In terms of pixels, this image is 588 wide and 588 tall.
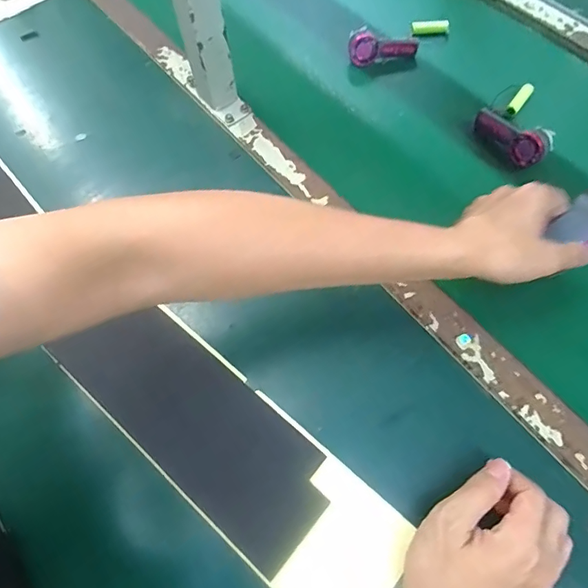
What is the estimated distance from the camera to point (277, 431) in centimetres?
40.6

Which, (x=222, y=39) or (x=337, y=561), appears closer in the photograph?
(x=337, y=561)

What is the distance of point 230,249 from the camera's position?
30.2 centimetres

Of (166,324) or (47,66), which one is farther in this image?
(47,66)

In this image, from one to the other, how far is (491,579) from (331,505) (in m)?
0.125

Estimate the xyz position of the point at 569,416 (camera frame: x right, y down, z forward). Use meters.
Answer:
(0.244, 0.108, 0.396)

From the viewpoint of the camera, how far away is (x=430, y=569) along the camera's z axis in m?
0.307

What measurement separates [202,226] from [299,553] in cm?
26.8

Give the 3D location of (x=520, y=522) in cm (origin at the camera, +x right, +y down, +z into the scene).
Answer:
(15.4, 15.5, 30.4)

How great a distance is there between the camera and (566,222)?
421 millimetres

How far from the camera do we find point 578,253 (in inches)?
15.24

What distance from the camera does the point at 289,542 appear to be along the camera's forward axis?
361 millimetres

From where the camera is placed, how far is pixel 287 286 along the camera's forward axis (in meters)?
0.345

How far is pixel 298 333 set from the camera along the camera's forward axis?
0.448 metres

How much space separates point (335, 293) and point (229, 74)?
1.017 ft

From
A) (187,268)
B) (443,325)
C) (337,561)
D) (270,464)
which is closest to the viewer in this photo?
(187,268)

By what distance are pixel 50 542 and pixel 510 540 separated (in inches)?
14.15

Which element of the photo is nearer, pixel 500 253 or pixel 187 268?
pixel 187 268

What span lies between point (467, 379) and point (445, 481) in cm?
9.9

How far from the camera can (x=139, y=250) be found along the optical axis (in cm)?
27.9

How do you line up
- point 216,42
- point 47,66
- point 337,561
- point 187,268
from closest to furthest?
1. point 187,268
2. point 337,561
3. point 216,42
4. point 47,66

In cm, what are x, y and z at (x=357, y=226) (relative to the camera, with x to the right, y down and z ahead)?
(4.7, -4.9, 32.7)

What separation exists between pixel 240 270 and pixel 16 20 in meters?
0.713
